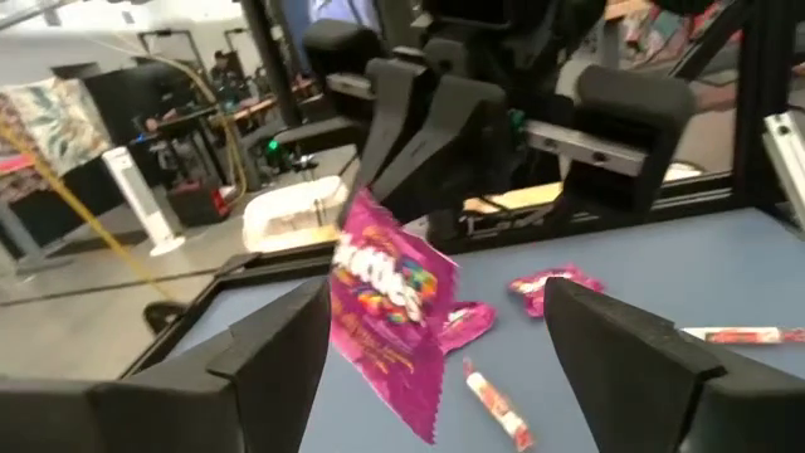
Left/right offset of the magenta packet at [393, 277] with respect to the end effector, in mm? For the magenta packet at [393, 277]: 14mm left.
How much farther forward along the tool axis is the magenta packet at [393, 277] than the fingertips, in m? Still 0.020m.
